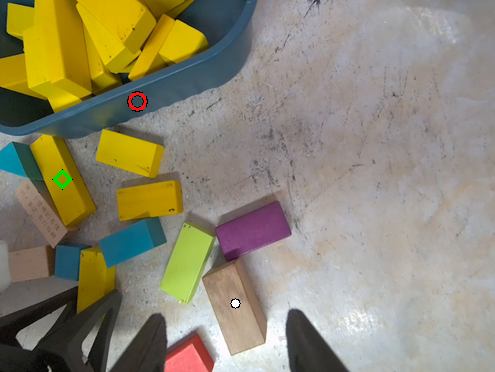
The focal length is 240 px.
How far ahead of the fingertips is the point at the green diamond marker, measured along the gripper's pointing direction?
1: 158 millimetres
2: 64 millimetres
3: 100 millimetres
1: 158 millimetres
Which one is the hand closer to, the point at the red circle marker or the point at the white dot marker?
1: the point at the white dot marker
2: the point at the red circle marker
1: the point at the white dot marker
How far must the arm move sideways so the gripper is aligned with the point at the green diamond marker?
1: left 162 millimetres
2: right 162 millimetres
1: left 162 millimetres
